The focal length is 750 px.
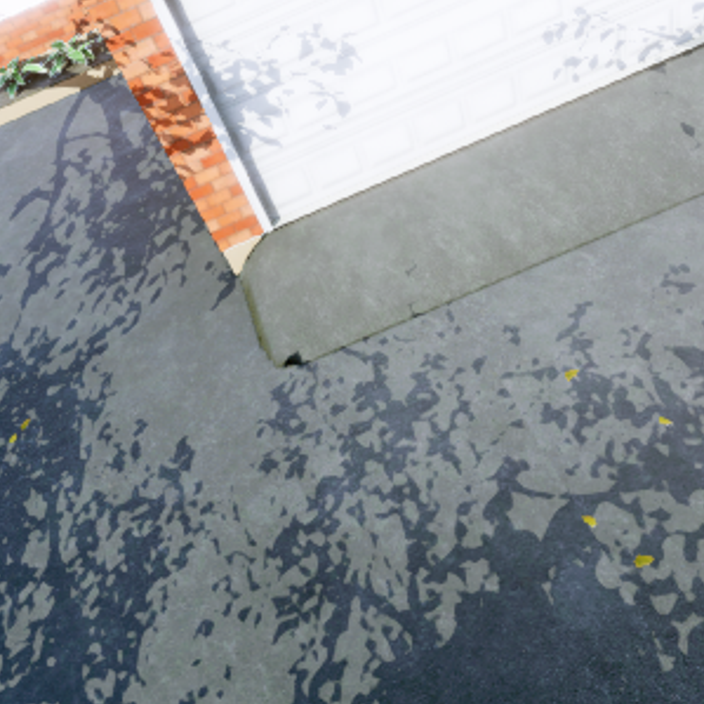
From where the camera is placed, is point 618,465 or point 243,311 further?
point 243,311

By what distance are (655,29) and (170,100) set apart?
14.1 feet

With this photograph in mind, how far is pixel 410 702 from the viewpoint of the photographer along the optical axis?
459cm

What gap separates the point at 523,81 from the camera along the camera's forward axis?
648cm

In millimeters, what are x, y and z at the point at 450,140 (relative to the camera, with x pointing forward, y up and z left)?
(6709, 1951, -887)

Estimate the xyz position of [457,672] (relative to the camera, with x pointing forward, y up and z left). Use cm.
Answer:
(462, -172, -56)

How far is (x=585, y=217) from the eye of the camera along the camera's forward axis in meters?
6.20

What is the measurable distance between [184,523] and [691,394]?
139 inches

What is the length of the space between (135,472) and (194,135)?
8.80 feet

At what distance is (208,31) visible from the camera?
207 inches

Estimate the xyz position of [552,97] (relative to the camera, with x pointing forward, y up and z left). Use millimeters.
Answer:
(6708, 2331, -1801)

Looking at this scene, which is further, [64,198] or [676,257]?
[64,198]

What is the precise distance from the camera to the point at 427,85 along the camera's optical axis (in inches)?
244

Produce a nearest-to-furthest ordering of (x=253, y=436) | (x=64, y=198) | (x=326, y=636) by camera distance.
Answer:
(x=326, y=636), (x=253, y=436), (x=64, y=198)

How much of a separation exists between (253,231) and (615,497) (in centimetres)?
357

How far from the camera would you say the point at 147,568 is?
215 inches

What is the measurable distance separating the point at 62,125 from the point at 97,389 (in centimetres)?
487

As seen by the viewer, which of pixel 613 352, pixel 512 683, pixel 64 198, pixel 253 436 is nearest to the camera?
pixel 512 683

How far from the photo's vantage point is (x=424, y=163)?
21.9 ft

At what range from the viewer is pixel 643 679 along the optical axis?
439cm

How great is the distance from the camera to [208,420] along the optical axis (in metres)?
6.08

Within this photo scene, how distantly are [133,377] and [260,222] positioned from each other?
1.75m
